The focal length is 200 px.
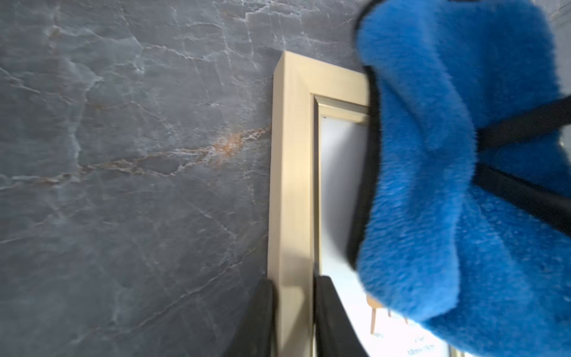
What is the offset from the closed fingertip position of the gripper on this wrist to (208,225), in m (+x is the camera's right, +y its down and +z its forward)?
(-0.038, -0.028, 0.002)

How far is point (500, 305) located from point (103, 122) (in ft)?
0.618

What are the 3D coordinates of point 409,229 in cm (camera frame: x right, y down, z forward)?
(5.4, 2.1, 8.6)

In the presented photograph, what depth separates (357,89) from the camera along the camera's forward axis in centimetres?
11.0

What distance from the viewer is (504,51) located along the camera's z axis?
0.299ft

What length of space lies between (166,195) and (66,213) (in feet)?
0.119

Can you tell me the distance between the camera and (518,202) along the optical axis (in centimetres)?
8.8

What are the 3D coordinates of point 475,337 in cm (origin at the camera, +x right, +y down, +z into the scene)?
(8.1, 6.5, 8.5)

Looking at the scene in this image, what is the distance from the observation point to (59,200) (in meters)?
0.080

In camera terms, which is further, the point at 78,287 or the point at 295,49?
the point at 295,49

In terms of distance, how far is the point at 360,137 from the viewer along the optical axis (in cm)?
11.9

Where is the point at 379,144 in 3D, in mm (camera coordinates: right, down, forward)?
(53, -17, 111)

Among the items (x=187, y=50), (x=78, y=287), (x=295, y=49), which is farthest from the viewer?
(x=295, y=49)

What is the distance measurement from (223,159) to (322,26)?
0.359ft

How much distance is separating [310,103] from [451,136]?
65 millimetres

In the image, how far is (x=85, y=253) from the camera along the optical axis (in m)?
0.081

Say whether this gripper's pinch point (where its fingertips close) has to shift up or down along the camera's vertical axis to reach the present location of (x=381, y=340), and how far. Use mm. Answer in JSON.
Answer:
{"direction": "down", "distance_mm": 35}

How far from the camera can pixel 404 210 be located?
0.089 metres

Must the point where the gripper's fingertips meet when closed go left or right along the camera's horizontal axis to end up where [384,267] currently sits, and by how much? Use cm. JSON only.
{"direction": "right", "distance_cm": 4.1}

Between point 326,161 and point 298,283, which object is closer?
point 298,283

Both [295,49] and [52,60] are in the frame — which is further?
[295,49]

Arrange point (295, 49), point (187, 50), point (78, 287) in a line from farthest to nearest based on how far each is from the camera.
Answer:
point (295, 49), point (187, 50), point (78, 287)

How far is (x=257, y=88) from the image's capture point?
11.4cm

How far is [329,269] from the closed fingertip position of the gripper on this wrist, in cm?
2.4

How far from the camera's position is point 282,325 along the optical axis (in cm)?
8.0

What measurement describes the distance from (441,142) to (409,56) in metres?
0.041

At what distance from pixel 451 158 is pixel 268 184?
0.087 metres
